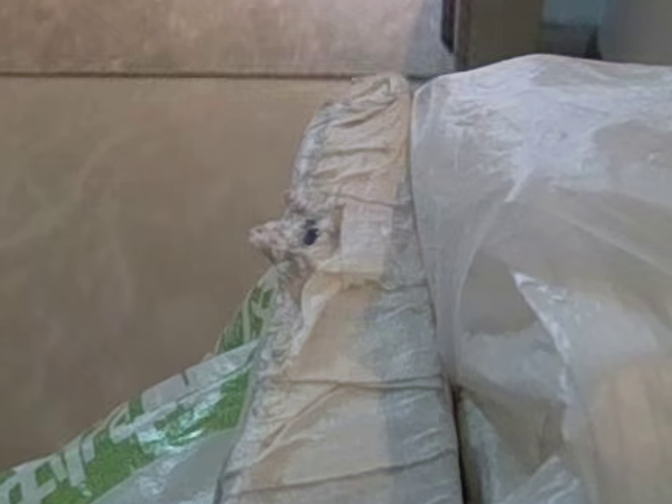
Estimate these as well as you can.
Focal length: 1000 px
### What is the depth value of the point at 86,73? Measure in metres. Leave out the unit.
1.130

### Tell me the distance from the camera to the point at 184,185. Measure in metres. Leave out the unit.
1.015

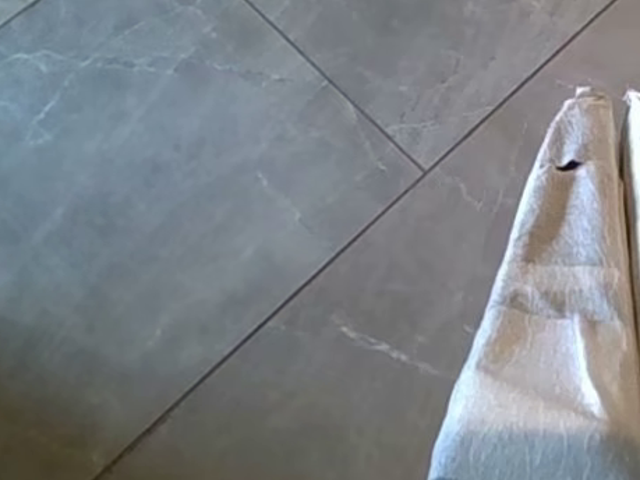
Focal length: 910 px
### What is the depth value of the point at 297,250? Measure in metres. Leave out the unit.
0.736

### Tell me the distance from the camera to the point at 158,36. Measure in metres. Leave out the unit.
0.825

